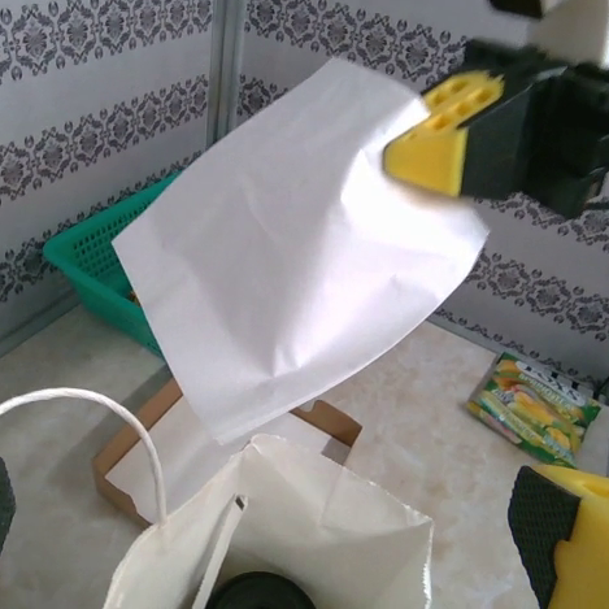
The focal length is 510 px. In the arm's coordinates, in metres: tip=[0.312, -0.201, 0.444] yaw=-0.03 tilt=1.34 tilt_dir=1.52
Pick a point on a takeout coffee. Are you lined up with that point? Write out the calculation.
Takeout coffee: at (259, 591)
Spot straight below the gripper: below the picture
Error right in the picture ≈ 0.038 m
Error up in the picture ≈ 0.098 m
Picture right, in the arm's axes = (cos(yaw), sin(yaw)) = (cos(-0.03), sin(-0.03)) = (1.000, -0.030)
Picture up, in the arm's axes = (-sin(yaw), cos(yaw)) = (0.030, 1.000)
Move = error right × picture right + error up × picture up = 0.038 × (1.000, -0.030) + 0.098 × (0.030, 1.000) = (0.041, 0.097) m
New position = tip + move = (0.312, -0.201) + (0.041, 0.097) = (0.353, -0.104) m
Distance to move = √(0.041² + 0.097²) = 0.105 m
Lined up (within 0.02 m)? 0.105 ≥ 0.02, so no
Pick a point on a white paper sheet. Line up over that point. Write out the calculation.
White paper sheet: at (304, 259)
Spot straight below the gripper: below the picture
Error right in the picture ≈ 0.028 m
Error up in the picture ≈ 0.160 m
Picture right, in the arm's axes = (cos(yaw), sin(yaw)) = (cos(-0.03), sin(-0.03)) = (1.000, -0.030)
Picture up, in the arm's axes = (-sin(yaw), cos(yaw)) = (0.030, 1.000)
Move = error right × picture right + error up × picture up = 0.028 × (1.000, -0.030) + 0.160 × (0.030, 1.000) = (0.033, 0.159) m
New position = tip + move = (0.312, -0.201) + (0.033, 0.159) = (0.345, -0.042) m
Distance to move = √(0.033² + 0.159²) = 0.162 m
Lined up already (within 0.02 m)? 0.162 ≥ 0.02, so no
